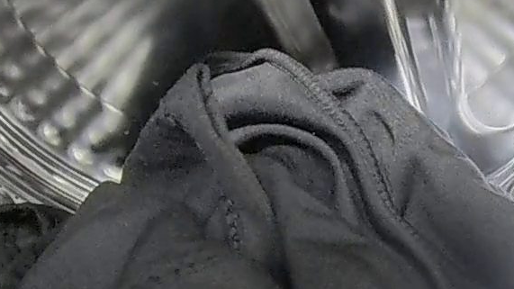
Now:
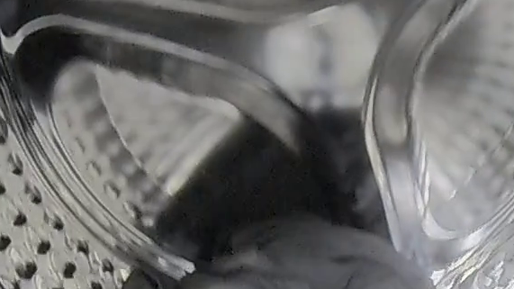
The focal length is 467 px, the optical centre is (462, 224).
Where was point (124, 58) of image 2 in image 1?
out of view
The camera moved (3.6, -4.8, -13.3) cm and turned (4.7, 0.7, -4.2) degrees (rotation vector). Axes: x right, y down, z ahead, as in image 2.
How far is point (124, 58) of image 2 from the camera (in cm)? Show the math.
Same point in image 1: out of view, so can't triangulate
Estimated depth ≈ 29.3 cm
